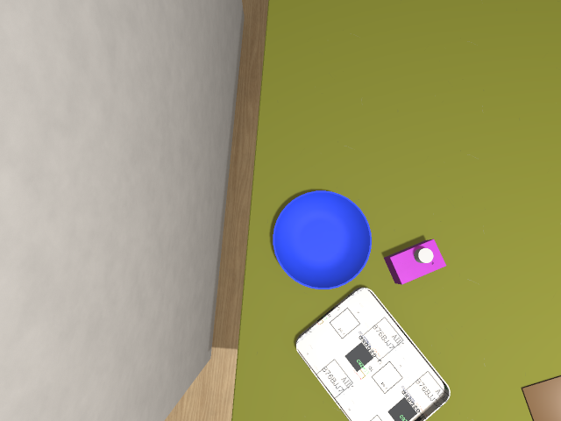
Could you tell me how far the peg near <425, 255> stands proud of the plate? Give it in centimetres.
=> 2.1
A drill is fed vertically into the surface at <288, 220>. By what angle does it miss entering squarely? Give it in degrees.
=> 40
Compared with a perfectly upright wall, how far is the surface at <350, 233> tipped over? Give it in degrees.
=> 62
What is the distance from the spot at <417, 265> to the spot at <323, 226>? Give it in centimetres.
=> 18.0
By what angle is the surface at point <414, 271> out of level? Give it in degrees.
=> 0
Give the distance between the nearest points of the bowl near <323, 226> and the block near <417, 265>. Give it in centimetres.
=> 3.4
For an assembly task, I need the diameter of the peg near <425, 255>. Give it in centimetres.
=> 2.5
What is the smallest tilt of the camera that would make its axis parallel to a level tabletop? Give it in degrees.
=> 82
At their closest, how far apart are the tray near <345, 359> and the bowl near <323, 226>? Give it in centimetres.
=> 2.7
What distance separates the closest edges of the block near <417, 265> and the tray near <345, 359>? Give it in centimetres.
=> 4.5
